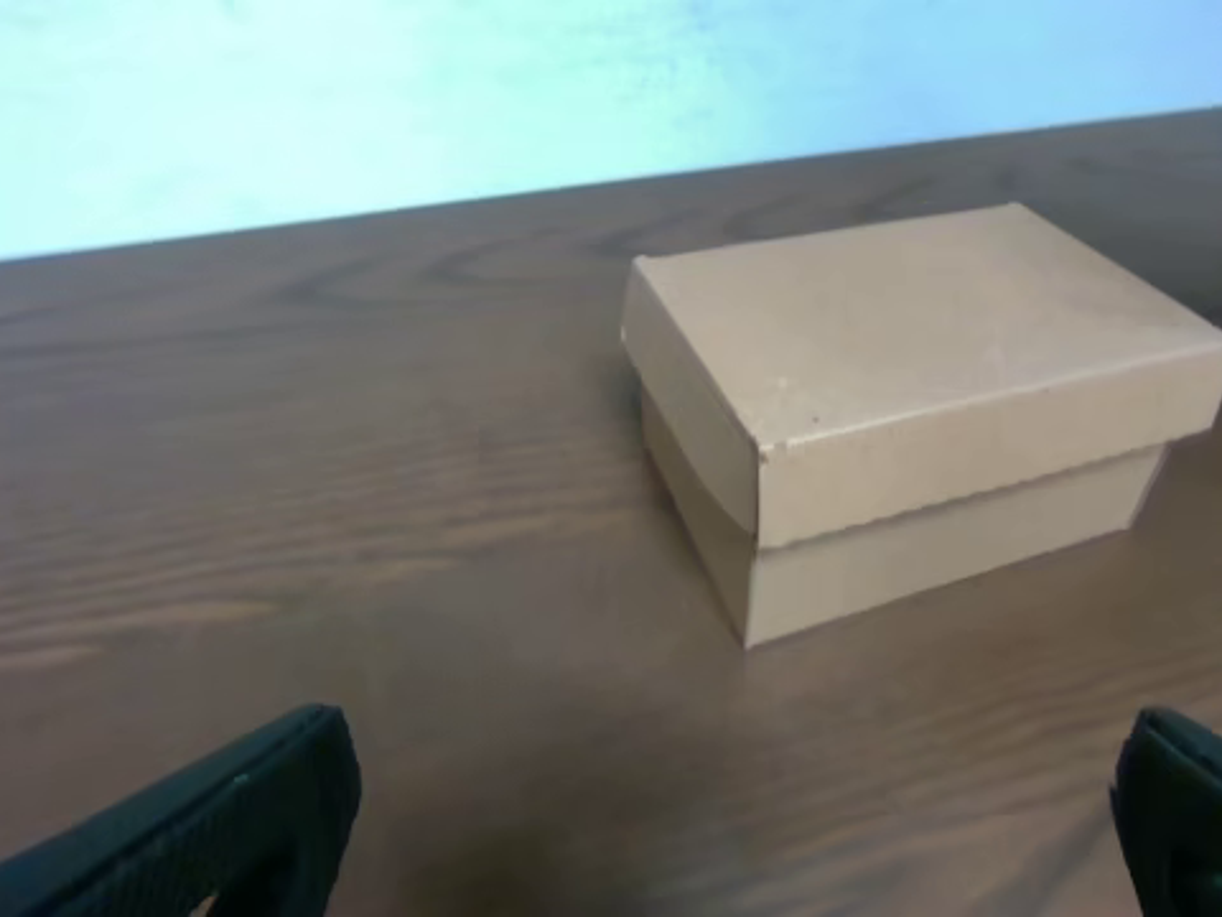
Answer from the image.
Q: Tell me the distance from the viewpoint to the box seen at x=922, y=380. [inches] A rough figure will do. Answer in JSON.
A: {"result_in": 11}
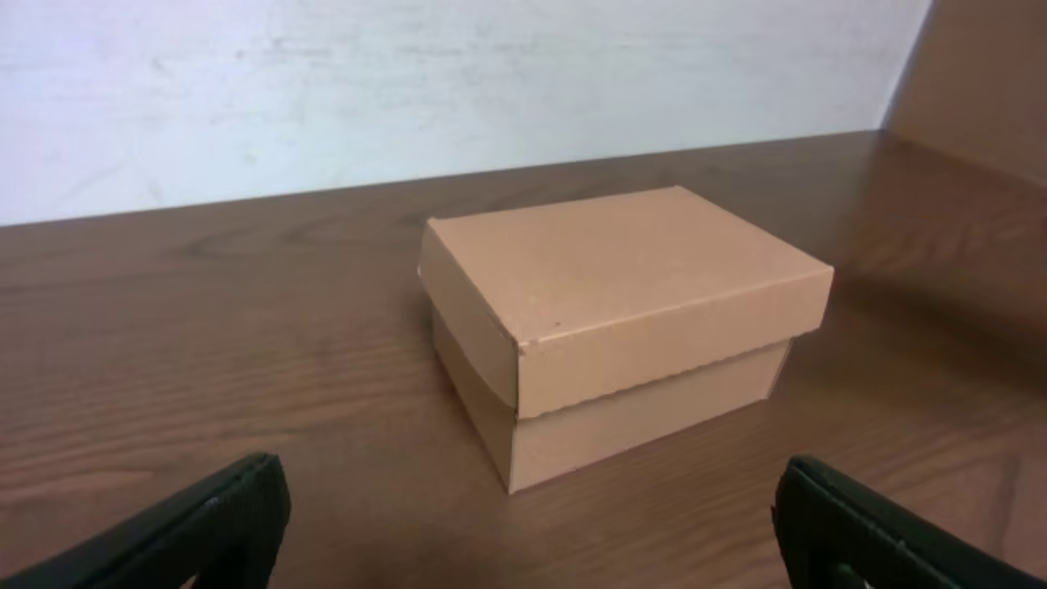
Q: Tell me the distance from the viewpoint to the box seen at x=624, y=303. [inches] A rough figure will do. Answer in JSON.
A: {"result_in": 10}
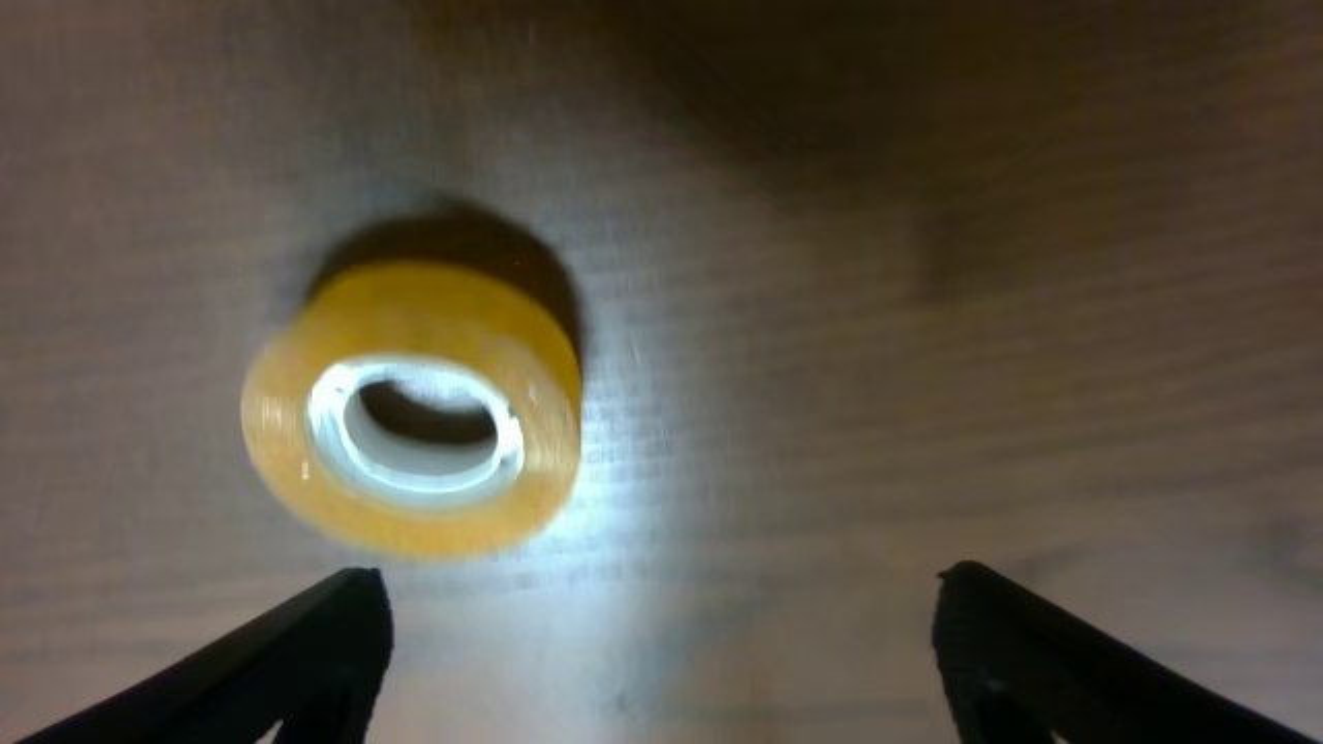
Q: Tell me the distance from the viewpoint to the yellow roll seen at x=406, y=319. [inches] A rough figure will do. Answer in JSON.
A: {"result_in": 4}
